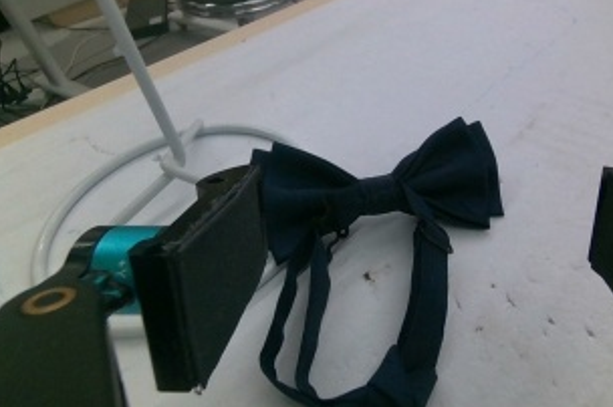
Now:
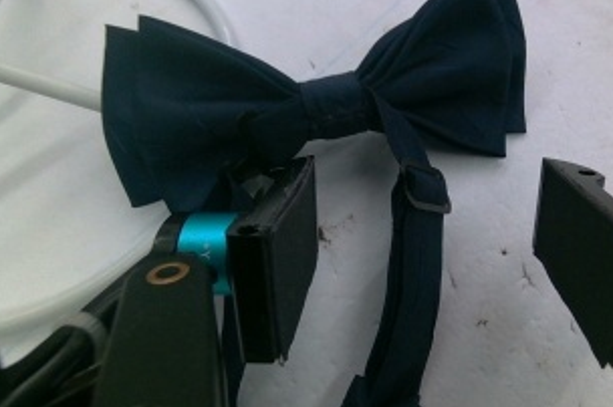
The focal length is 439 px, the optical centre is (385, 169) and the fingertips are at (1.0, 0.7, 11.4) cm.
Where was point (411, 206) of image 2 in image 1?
[424, 238]
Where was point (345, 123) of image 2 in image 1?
[385, 201]
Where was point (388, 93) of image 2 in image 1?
[411, 184]
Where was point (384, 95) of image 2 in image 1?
[409, 185]
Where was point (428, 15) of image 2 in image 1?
[431, 142]
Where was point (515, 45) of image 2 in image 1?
[488, 159]
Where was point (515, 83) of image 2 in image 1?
[492, 184]
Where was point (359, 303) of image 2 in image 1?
[392, 316]
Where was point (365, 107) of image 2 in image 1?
[397, 191]
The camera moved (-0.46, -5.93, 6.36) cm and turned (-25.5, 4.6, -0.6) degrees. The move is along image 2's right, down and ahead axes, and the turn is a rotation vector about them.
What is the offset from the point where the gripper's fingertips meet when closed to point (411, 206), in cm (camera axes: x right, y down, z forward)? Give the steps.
Same point in image 1: (424, 238)
Lens distortion: small
Corrected for the turn = (424, 238) rotated by (25.5, -4.6, 0.6) degrees = (389, 39)
Shift in y = 39 - 206 = -167 px
Pixels from centre = 39 - 169 = -130 px
Depth = (focal length · move down - pixels from centre · move ahead) / shift = (439 · (-5.93) - (-130) · 6.36) / (-167) = (-2603.27 - (-826.8)) / (-167) = -1776.47 / (-167) = 10.6 cm
Right of the camera = (x - centre x) · depth / focal length = (411 - 385) · 10.6 / 439 = 0.6 cm
Down from the camera = (y - centre y) · depth / focal length = (206 - 169) · 10.6 / 439 = 0.9 cm
Offset = (right, down, depth) - fingertips = (0.6, 0.9, 10.6) - (1.0, 0.7, 11.4) = (-0.4, 0.2, -0.8) cm
Would closing now pinch that exact spot? yes
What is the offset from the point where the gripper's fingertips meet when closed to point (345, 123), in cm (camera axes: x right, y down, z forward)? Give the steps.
Same point in image 1: (385, 201)
Lens distortion: small
Corrected for the turn = (385, 201) rotated by (25.5, -4.6, 0.6) degrees = (349, -3)
Shift in y = -3 - 123 = -126 px
Pixels from centre = -3 - 169 = -172 px
Depth = (focal length · move down - pixels from centre · move ahead) / shift = (439 · (-5.93) - (-172) · 6.36) / (-126) = (-2603.27 - (-1093.92)) / (-126) = -1509.35 / (-126) = 12.0 cm
Right of the camera = (x - centre x) · depth / focal length = (345 - 385) · 12.0 / 439 = -1.1 cm
Down from the camera = (y - centre y) · depth / focal length = (123 - 169) · 12.0 / 439 = -1.3 cm
Offset = (right, down, depth) - fingertips = (-1.1, -1.3, 12.0) - (1.0, 0.7, 11.4) = (-2.1, -2.0, 0.6) cm
Would closing now pinch that exact spot? maybe
